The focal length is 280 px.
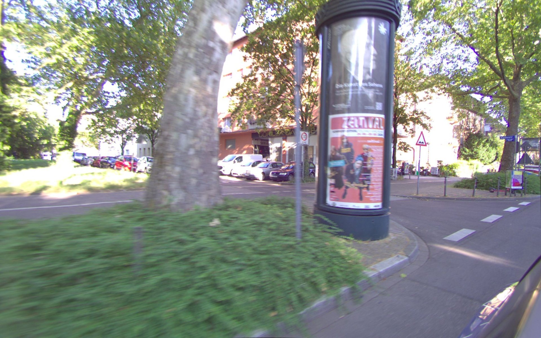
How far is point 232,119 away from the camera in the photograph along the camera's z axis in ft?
64.5

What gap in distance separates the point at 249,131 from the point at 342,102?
28584 mm

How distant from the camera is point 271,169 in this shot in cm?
2150

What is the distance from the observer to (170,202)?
154 inches

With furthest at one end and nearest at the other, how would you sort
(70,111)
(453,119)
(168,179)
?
(453,119), (70,111), (168,179)

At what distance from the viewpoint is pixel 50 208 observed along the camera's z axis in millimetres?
7280

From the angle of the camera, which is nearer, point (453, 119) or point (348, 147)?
point (348, 147)

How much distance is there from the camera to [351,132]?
17.1 feet

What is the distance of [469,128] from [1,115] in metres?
63.8

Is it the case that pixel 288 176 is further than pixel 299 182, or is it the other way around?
pixel 288 176

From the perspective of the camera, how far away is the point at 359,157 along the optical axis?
5.17 meters

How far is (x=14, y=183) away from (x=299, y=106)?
1322 cm

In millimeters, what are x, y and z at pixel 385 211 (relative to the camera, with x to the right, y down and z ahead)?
(3735, 1396, 8778)

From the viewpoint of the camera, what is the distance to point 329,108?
17.8ft

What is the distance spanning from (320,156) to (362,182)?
942 millimetres

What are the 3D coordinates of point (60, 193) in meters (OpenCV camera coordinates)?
(-7.08, 0.93, 9.60)

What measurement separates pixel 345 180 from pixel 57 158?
87.6 ft

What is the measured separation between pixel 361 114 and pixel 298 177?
2396mm

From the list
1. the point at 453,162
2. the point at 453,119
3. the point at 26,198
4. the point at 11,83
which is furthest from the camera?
the point at 453,119

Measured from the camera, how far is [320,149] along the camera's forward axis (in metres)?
5.63

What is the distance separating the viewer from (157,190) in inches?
157

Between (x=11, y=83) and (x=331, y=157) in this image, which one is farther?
(x=11, y=83)

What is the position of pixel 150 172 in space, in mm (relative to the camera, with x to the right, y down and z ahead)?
(-1763, 98, 4234)
